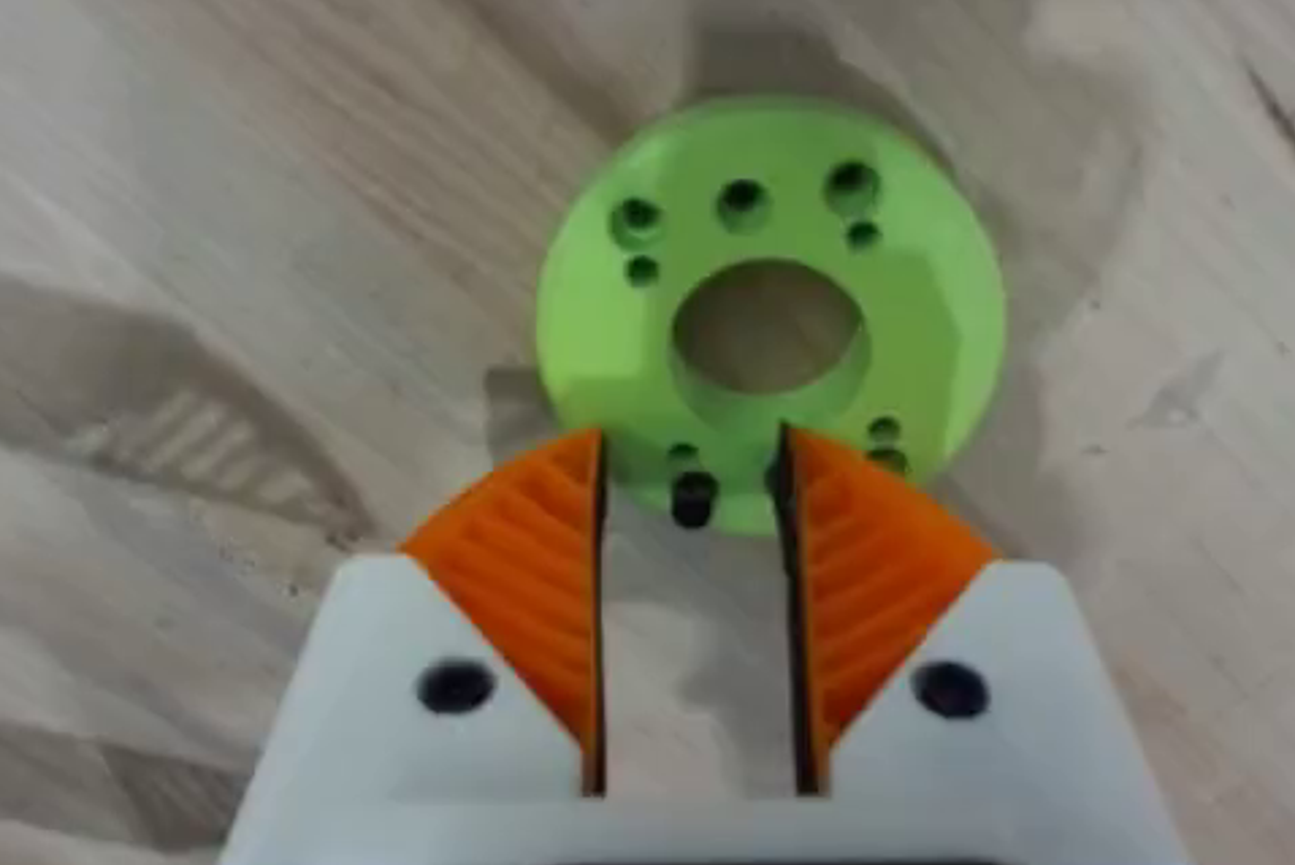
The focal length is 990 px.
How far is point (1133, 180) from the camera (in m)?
0.18
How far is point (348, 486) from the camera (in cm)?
23.0
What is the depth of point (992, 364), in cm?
20.0
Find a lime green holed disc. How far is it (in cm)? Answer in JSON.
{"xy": [759, 180], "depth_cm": 18.8}
